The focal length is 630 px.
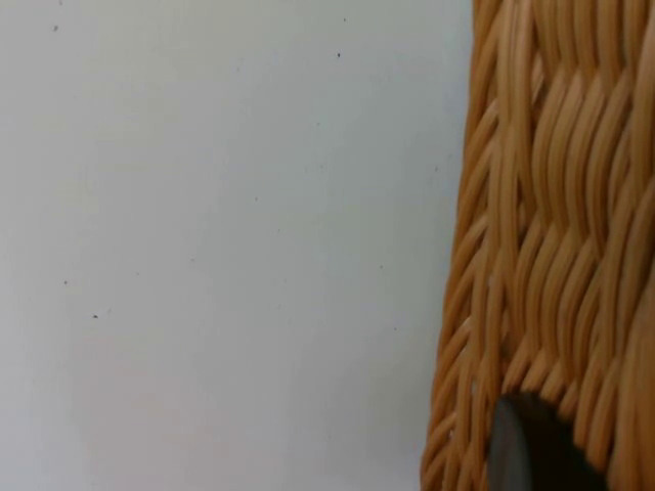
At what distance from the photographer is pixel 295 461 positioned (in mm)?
255

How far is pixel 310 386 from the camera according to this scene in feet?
0.827

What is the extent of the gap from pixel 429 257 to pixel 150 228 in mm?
118

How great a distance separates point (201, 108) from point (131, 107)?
0.022 metres

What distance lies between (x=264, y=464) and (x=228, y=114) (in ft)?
0.445

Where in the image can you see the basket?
(553,235)

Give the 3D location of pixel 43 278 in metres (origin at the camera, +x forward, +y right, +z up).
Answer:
(0.198, -0.090, -0.007)

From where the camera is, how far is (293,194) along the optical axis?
0.764 feet

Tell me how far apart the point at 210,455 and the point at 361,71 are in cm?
15.5

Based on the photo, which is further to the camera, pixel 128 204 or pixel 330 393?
pixel 330 393

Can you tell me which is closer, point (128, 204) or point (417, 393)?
point (128, 204)

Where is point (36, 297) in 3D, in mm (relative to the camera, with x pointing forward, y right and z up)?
(198, -92, -13)

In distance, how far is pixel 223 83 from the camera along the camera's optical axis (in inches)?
8.39

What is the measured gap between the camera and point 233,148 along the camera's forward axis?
0.219 m

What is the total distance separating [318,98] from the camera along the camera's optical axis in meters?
0.230

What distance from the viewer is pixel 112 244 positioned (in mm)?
206

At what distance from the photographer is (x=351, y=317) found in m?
0.255

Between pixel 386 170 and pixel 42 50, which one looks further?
pixel 386 170
